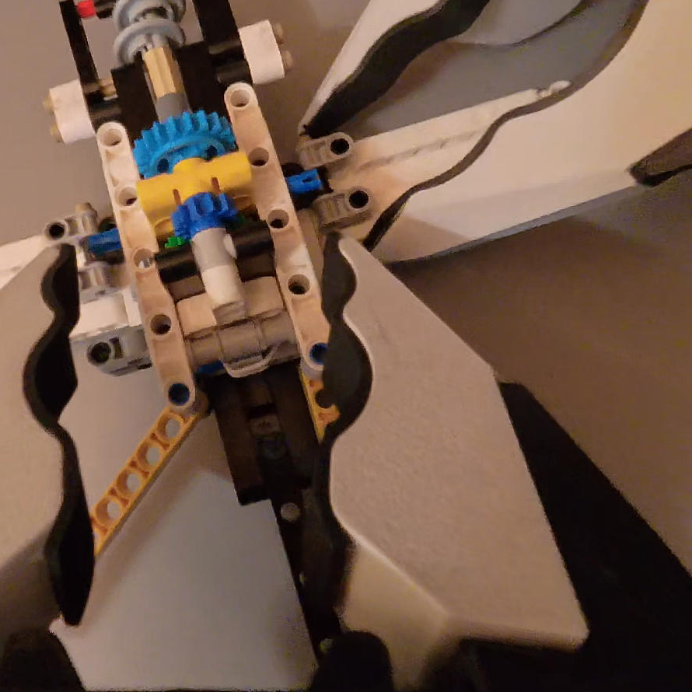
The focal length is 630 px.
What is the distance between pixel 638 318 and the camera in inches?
7.76

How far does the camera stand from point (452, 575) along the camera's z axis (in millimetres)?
73

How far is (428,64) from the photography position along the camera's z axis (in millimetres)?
192

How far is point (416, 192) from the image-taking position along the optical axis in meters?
0.148

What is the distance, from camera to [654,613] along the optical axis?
0.243 feet

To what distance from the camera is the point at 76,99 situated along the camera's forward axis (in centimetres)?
14.0
